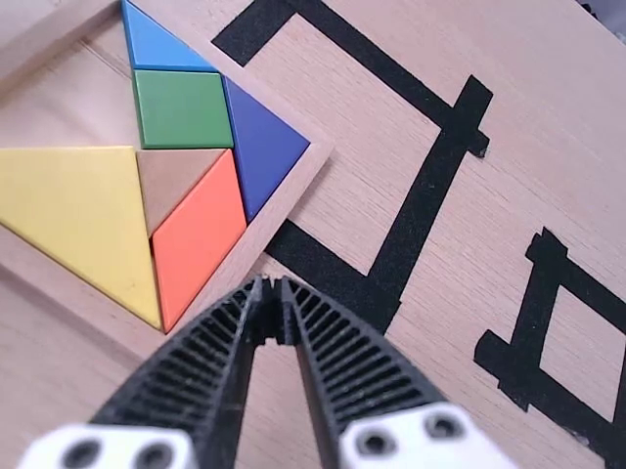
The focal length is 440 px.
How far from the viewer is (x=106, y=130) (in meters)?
0.173

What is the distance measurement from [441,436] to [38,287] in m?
0.129

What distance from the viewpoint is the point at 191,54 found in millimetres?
192

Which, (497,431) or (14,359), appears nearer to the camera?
(14,359)

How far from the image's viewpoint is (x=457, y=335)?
20.4 centimetres

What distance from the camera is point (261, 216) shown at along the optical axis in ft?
0.589

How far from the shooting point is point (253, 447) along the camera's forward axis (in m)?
0.157

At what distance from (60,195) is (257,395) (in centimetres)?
9.9

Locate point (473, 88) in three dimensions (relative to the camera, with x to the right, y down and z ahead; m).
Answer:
(0.100, -0.084, 0.267)

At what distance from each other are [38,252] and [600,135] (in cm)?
33.2

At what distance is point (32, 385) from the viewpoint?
13.8cm

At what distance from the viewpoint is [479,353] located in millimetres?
205

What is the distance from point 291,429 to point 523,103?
23.9cm

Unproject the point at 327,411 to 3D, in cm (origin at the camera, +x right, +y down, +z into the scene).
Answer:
(0.4, 3.3, 8.1)

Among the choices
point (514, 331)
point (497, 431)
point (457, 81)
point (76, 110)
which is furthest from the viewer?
point (457, 81)

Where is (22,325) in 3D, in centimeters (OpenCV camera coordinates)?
(-9.1, 3.1, 14.2)

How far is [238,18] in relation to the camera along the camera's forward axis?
0.218 meters

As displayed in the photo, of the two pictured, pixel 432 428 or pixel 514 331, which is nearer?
pixel 432 428

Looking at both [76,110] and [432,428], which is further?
[76,110]

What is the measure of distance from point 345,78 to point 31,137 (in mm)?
146

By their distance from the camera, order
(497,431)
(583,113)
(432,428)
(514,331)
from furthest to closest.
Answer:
(583,113) → (514,331) → (497,431) → (432,428)

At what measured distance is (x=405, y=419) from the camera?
77 millimetres

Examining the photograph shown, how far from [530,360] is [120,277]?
18.8 cm
